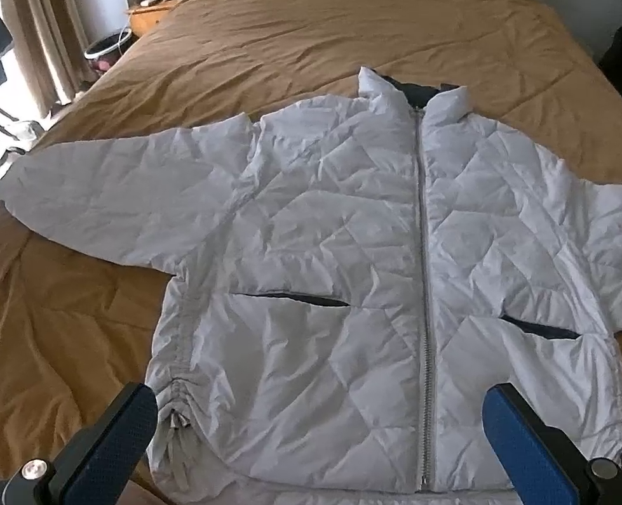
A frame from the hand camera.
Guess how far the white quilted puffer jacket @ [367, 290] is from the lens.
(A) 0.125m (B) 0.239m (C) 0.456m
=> (C)
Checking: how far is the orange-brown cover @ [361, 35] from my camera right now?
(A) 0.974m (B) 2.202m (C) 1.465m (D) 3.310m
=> (A)
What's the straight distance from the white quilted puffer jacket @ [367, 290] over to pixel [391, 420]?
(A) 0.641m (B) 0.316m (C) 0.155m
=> (C)
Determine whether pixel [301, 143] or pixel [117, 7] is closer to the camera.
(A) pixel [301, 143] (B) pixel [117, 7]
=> (A)
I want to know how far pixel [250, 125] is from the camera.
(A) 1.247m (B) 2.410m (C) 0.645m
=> (C)
